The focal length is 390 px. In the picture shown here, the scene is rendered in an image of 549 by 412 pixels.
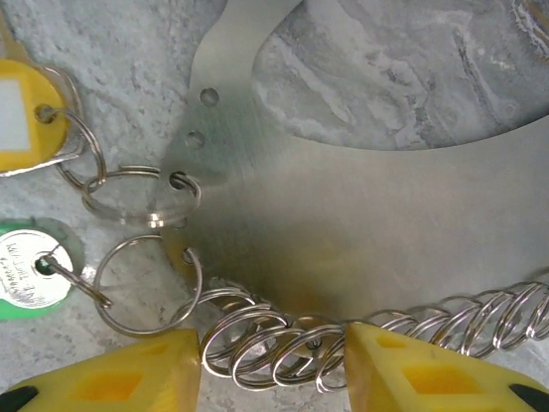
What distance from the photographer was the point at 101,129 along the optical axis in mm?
84

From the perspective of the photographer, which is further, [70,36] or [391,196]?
[391,196]

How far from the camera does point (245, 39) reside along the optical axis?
0.278ft

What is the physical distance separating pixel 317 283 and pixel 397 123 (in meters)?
0.045

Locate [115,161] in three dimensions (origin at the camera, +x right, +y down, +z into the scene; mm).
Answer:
(-36, -10, 86)

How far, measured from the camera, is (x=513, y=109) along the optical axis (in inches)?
3.92

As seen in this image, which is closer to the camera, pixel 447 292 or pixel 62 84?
pixel 62 84

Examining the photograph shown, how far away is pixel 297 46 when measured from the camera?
8.7 cm

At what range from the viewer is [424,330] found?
0.363 feet

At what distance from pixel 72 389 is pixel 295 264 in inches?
2.14

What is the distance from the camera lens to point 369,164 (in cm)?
9.6

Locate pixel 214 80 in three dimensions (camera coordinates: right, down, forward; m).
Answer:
(-0.013, -0.028, 0.086)

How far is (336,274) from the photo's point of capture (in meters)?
0.102

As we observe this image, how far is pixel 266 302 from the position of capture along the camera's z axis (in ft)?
0.329

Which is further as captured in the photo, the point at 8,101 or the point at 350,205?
the point at 350,205

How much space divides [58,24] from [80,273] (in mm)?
55
